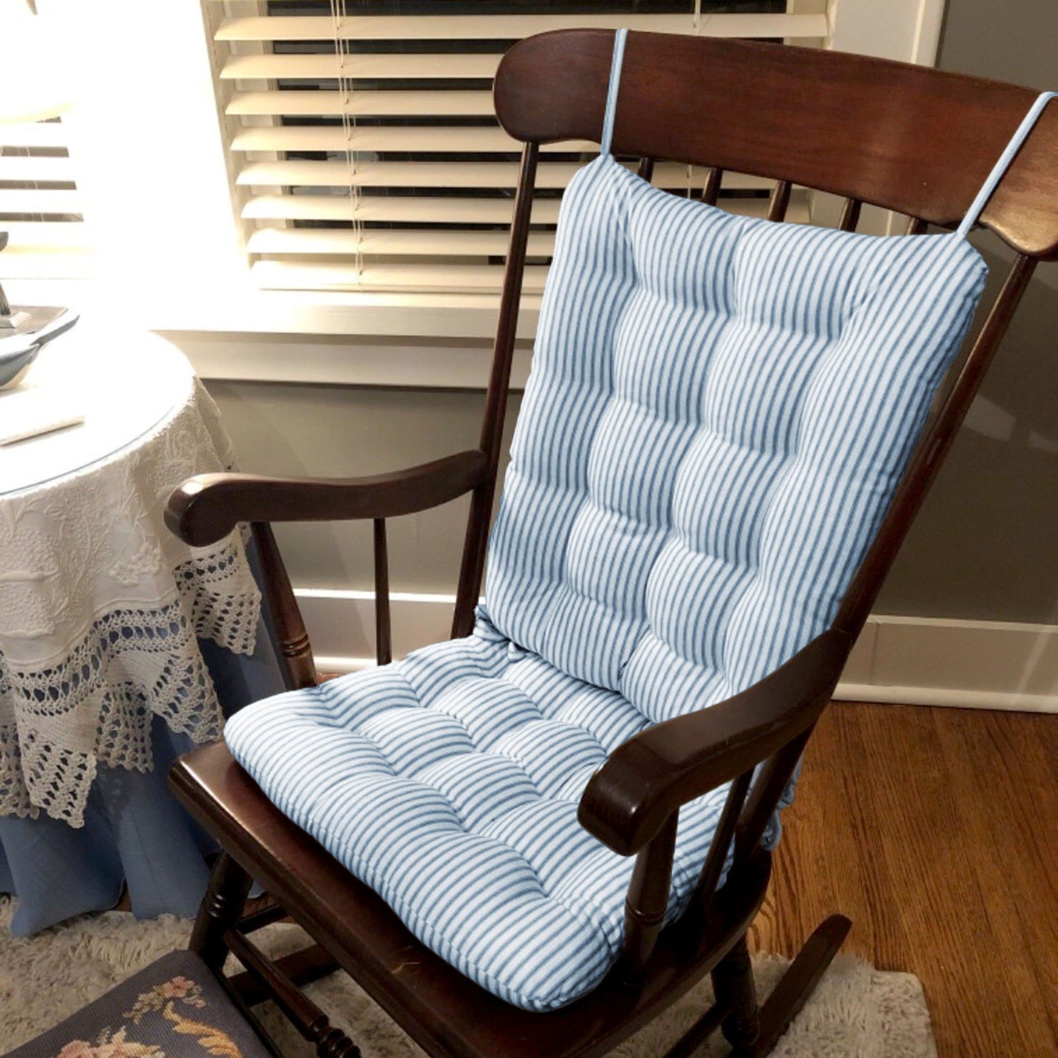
How far does the chair leg seen at (219,911) lie from the point of view of this shot? Round it.
=> 1.8 metres.
Which one is closer to the lens, the chair armrest seen at (314,496) or the spot at pixel (381,413), in this image?
=> The chair armrest seen at (314,496).
How far is it from the spot at pixel (480,248) over to the blind slat seen at (516,23)? Round it.
=> 0.3 metres.
The spot at pixel (437,400) and the cushion tie strap seen at (613,91): which of them is farther from the lens?
=> The spot at pixel (437,400).
